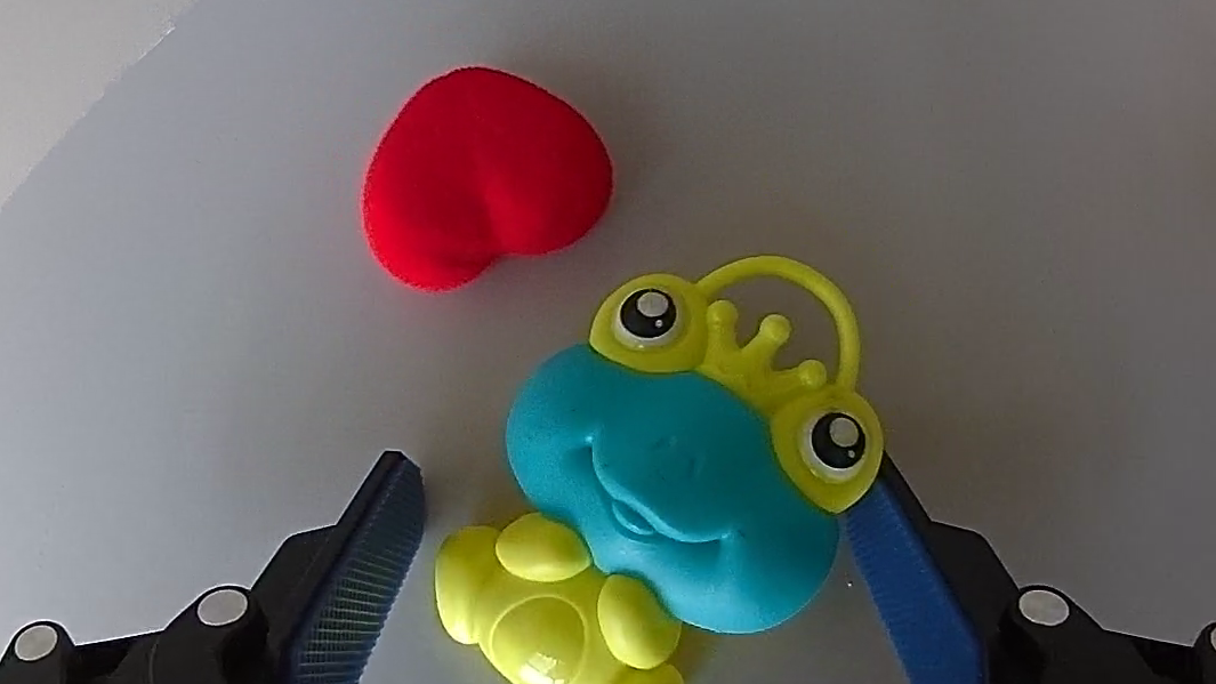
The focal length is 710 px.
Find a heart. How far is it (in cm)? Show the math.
Pixel: (485, 170)
Endpoints: (360, 213), (592, 128)
Span in the image = √((592 - 360)² + (213 - 128)²) = 247 px
Actual span ≈ 4.8 cm
Distance = focal length · actual span / span in the image = 710 · 4.8 / 247 = 13.8 cm
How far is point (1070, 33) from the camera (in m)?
0.182
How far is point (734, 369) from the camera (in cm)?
10.9
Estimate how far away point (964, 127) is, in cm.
16.2
